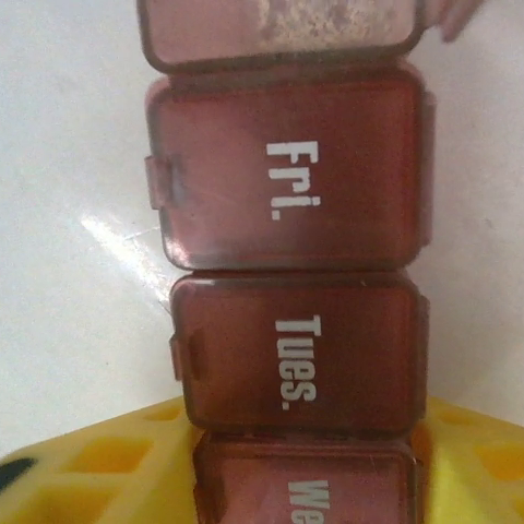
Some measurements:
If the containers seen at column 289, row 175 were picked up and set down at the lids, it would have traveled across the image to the left.
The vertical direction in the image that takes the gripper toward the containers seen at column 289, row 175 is up.
